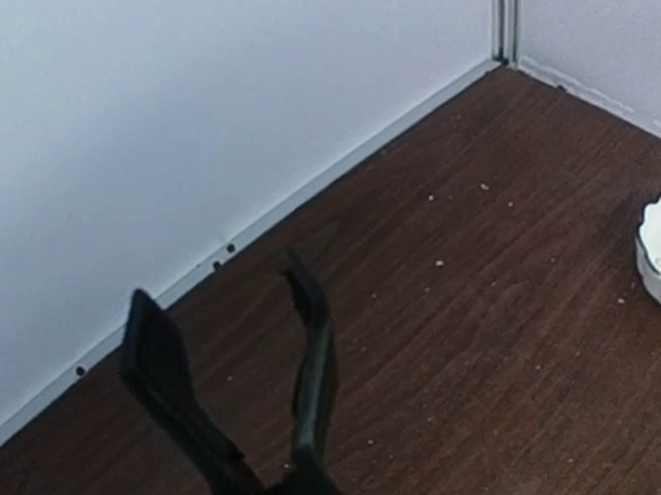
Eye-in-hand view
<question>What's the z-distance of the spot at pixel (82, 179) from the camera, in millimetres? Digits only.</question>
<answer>429</answer>
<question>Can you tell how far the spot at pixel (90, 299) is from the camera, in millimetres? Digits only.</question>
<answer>490</answer>
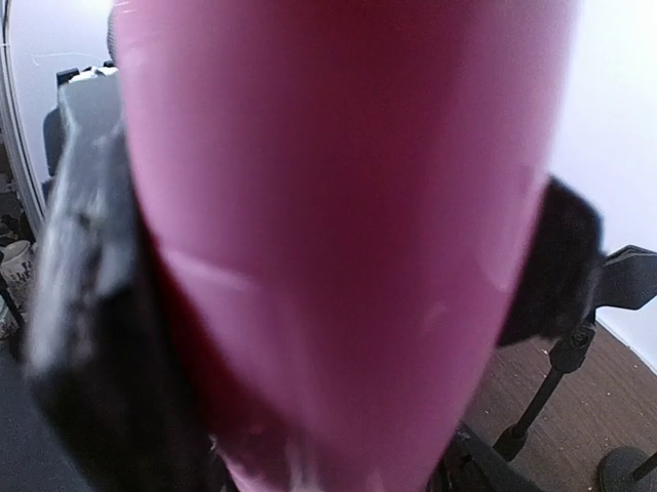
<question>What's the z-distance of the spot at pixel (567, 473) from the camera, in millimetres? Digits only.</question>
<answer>311</answer>
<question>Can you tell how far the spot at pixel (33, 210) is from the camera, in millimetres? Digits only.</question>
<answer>475</answer>
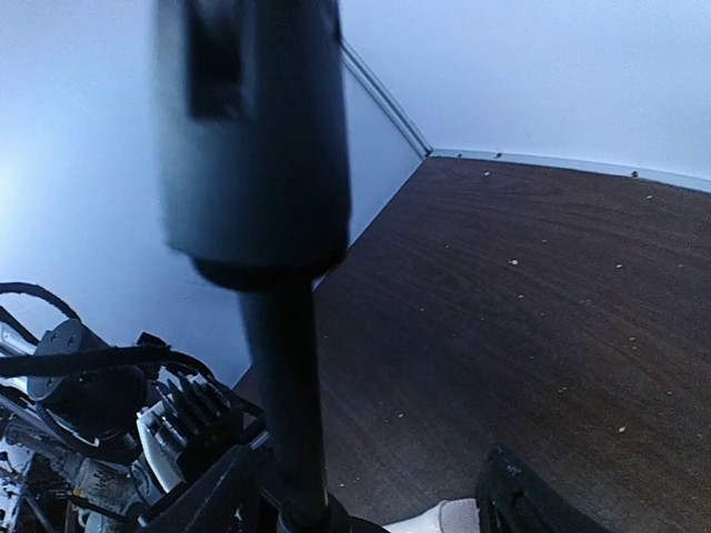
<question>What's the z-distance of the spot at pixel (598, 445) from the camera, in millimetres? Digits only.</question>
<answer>259</answer>
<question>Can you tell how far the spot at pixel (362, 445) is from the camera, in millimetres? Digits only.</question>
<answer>430</answer>
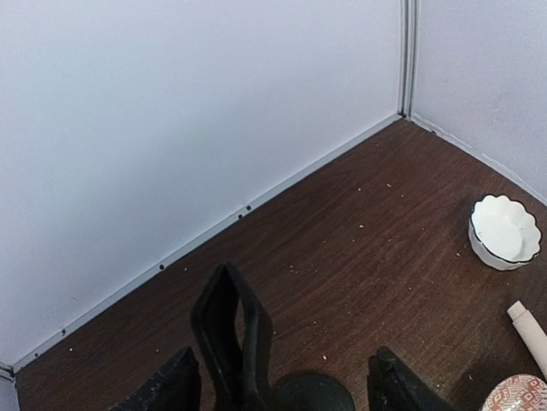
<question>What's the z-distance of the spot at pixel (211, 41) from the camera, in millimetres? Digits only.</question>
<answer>351</answer>
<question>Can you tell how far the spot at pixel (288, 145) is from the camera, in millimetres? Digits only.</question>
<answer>548</answer>
